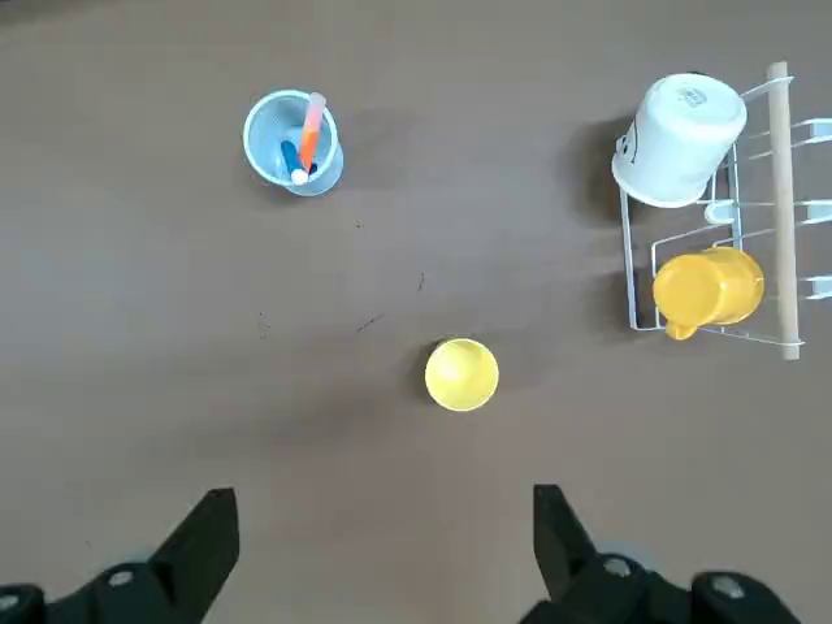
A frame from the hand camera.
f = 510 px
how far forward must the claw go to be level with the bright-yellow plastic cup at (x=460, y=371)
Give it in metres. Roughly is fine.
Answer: 0.38 m
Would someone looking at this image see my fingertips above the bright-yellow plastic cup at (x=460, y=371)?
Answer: no
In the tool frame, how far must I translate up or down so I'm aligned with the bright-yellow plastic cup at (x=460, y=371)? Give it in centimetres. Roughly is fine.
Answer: 5 cm down
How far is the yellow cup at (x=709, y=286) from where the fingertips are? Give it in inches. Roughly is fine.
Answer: 15 in
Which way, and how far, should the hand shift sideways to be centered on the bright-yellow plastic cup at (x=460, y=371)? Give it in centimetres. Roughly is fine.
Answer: 5 cm to the right
